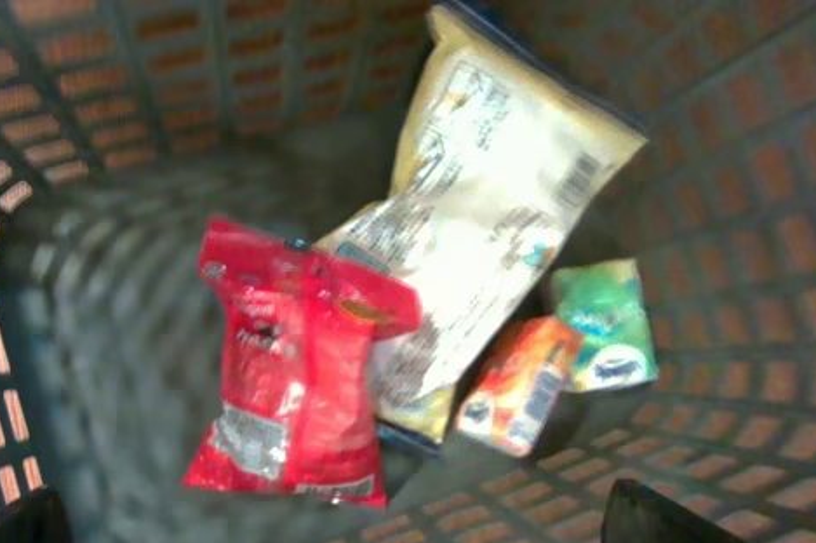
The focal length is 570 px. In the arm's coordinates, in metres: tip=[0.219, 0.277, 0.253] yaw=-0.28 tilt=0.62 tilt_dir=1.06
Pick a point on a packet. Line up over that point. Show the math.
Packet: pixel (522, 376)
Spot straight below the gripper: (279, 436)
Offset right in the picture ≈ 0.128 m
Offset up in the picture ≈ 0.029 m
Picture right, in the arm's axes = (cos(yaw), sin(yaw)) = (cos(-0.28), sin(-0.28)) = (0.961, -0.276)
Picture up, in the arm's axes = (-sin(yaw), cos(yaw)) = (0.276, 0.961)
Move = offset right · picture right + offset up · picture up = 0.128 · (0.961, -0.276) + 0.029 · (0.276, 0.961) = (0.131, -0.007) m
New position = tip + move = (0.219, 0.277) + (0.131, -0.007) = (0.350, 0.270) m
Length of the move = √(0.131² + (-0.007)²) = 0.131 m
Lined up before the move (within 0.02 m)? 0.131 ≥ 0.02, so no
